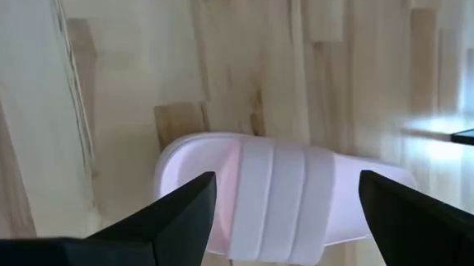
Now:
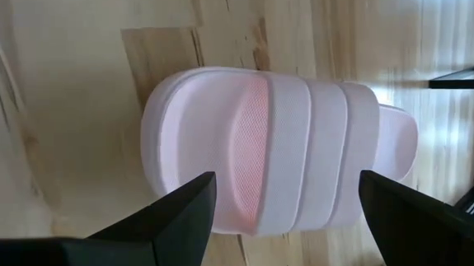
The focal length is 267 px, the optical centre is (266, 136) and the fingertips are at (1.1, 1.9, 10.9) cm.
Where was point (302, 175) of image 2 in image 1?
[264, 219]
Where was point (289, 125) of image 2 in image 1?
[251, 180]
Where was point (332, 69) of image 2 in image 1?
[327, 127]
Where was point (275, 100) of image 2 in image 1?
[243, 162]
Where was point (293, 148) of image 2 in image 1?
[254, 196]
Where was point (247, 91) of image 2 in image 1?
[232, 152]
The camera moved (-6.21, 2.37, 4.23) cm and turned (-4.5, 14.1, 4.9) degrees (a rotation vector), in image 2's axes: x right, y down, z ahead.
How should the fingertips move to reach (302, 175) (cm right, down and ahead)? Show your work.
Match in image 1: (264, 219)
Lens distortion: small
Corrected for the turn = (264, 219) rotated by (4.5, -14.1, -4.9) degrees = (204, 201)
Shift in x = 204 - 302 = -98 px
Pixels from centre = 204 - 266 = -62 px
Depth = (focal length * move right - pixels from centre * move ahead) / shift = (267 * (-6.21) - (-62) * 4.23) / (-98) = (-1658.07 - (-262.26)) / (-98) = -1395.81 / (-98) = 14.2 cm
Right of the camera = (x - centre x) * depth / focal length = (302 - 266) * 14.2 / 267 = 1.9 cm
Down from the camera = (y - centre y) * depth / focal length = (175 - 136) * 14.2 / 267 = 2.1 cm
Offset = (right, down, depth) - fingertips = (1.9, 2.1, 14.2) - (1.1, 1.9, 10.9) = (0.8, 0.2, 3.3) cm
If I closed now, would that point be between the fingertips? no
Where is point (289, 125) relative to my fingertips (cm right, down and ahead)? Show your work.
Match in image 1: (251, 180)
Lens distortion: small
Corrected for the turn = (251, 180) rotated by (4.5, -14.1, -4.9) degrees = (186, 164)
Shift in x = 186 - 289 = -103 px
Pixels from centre = 186 - 266 = -80 px
Depth = (focal length * move right - pixels from centre * move ahead) / shift = (267 * (-6.21) - (-80) * 4.23) / (-103) = (-1658.07 - (-338.4)) / (-103) = -1319.67 / (-103) = 12.8 cm
Right of the camera = (x - centre x) * depth / focal length = (289 - 266) * 12.8 / 267 = 1.1 cm
Down from the camera = (y - centre y) * depth / focal length = (125 - 136) * 12.8 / 267 = -0.5 cm
Offset = (right, down, depth) - fingertips = (1.1, -0.5, 12.8) - (1.1, 1.9, 10.9) = (0.0, -2.4, 1.9) cm
If I closed now, would that point be between the fingertips? no
